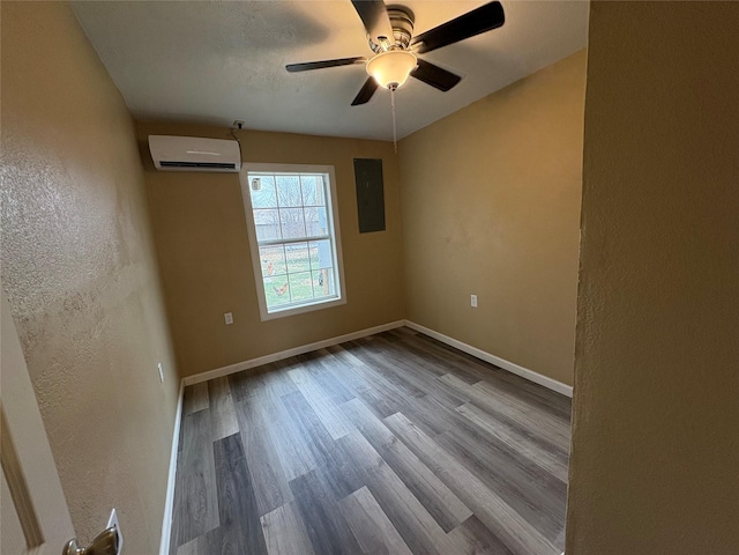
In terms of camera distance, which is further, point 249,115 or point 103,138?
point 249,115

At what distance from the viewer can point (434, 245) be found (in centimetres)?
326

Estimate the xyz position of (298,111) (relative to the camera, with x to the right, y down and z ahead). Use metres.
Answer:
(-0.57, -1.32, 2.45)

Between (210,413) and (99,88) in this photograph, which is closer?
(99,88)

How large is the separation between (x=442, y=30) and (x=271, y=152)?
204 centimetres

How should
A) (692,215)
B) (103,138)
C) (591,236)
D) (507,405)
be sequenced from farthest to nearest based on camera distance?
1. (507,405)
2. (103,138)
3. (591,236)
4. (692,215)

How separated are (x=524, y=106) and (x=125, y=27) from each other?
2.36 meters

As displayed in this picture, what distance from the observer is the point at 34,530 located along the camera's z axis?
388 millimetres

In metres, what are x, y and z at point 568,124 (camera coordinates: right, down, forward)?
(1.28, -0.98, 1.98)

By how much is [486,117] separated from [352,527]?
2836mm

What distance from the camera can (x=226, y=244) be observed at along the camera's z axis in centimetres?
284

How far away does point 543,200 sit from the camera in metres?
2.20

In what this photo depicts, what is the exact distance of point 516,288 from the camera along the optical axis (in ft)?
8.19

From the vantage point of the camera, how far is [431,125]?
9.82ft

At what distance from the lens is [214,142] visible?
8.29 ft

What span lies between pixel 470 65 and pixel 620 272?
1.83 m

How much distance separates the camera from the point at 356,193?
3393mm

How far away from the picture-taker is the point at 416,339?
3.49 metres

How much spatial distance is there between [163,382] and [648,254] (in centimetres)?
232

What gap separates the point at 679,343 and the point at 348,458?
5.51 feet

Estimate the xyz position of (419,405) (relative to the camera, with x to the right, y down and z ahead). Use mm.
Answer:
(370, 940, 2262)

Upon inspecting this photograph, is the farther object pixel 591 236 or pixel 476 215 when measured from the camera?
pixel 476 215

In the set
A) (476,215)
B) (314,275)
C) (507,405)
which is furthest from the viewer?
(314,275)
